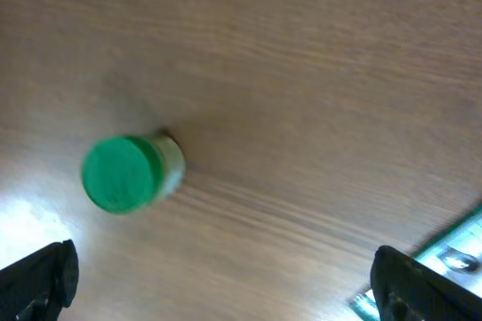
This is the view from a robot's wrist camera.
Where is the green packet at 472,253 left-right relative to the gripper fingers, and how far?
right 0.221 m
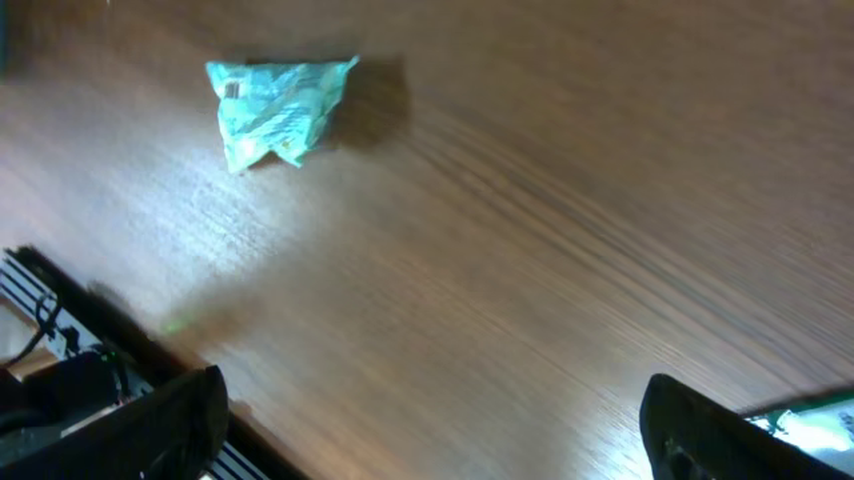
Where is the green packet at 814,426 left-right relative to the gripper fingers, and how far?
right 0.216 m
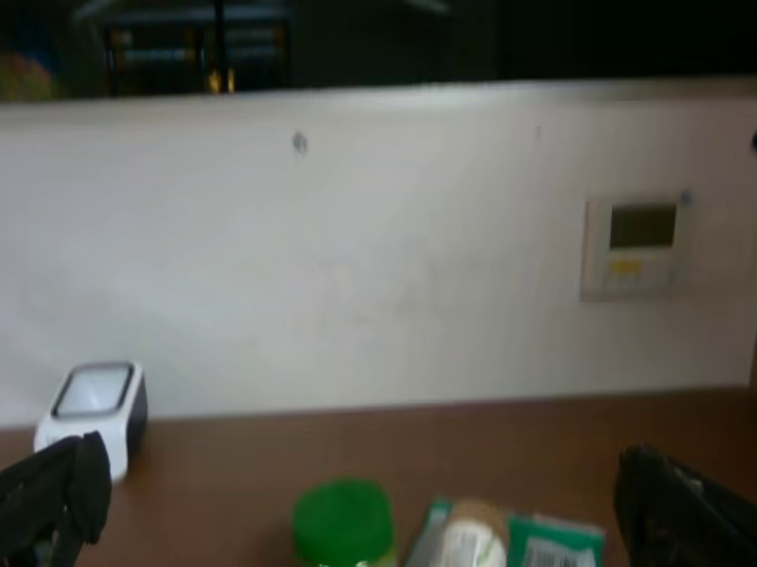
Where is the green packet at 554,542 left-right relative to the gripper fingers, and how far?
right 0.159 m
